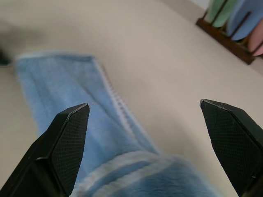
What is the distance between the camera and the towel near 73,89?
A: 0.209 m
B: 0.128 m
-> A
What distance is there between the towel near 73,89 and the spot at 120,128?
A: 0.079 m
B: 0.041 m
-> A
Distance of the spot at 75,86 relative to the spot at 229,117?
A: 0.184 m
B: 0.103 m
-> A
